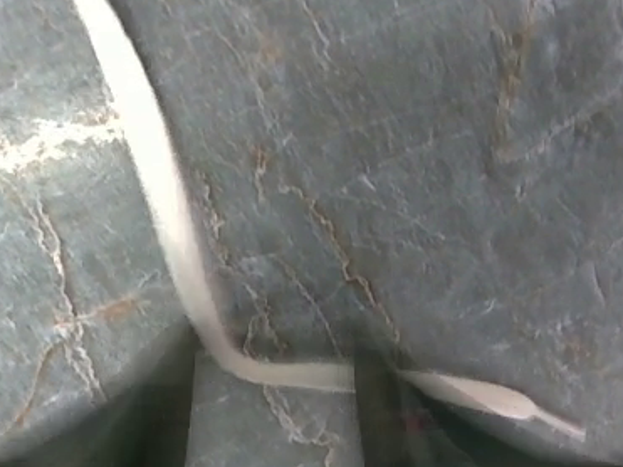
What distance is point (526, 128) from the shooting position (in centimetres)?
13.9

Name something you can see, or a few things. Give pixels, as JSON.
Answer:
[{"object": "lace", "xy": [143, 130]}]

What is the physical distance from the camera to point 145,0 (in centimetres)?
12.2

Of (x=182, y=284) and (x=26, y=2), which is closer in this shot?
(x=26, y=2)

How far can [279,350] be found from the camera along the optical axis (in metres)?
0.15

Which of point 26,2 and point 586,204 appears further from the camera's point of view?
point 586,204

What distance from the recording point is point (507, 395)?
166 mm

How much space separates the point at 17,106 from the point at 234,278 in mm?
57

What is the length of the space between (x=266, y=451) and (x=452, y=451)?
0.318ft

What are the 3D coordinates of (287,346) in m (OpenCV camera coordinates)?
(-0.006, 0.027, 0.154)

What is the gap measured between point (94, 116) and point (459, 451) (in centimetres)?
9.3

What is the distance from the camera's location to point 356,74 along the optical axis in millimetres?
131

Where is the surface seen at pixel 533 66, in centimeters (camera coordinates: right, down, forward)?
(4.4, -3.3, 13.4)

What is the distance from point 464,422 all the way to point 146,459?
4.3 cm

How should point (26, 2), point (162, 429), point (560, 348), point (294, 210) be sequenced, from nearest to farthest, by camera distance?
1. point (162, 429)
2. point (26, 2)
3. point (294, 210)
4. point (560, 348)

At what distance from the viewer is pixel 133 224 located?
13.9cm

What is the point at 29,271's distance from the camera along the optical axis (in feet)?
0.46

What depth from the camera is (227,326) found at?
151mm
